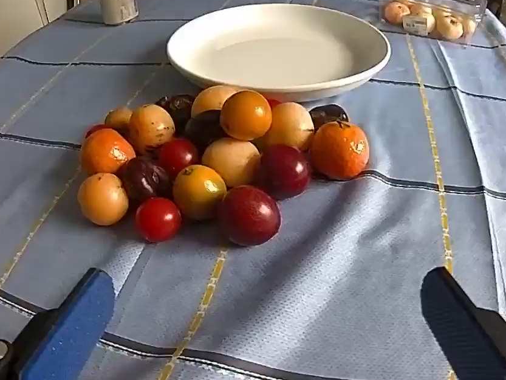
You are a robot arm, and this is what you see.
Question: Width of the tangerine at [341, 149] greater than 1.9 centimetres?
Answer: Yes

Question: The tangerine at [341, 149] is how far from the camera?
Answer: 27.4 centimetres

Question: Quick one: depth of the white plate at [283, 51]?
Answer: 45.5 centimetres

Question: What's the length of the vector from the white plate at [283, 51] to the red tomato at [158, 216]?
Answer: 29.5 centimetres

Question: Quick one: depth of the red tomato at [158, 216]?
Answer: 23.9 centimetres

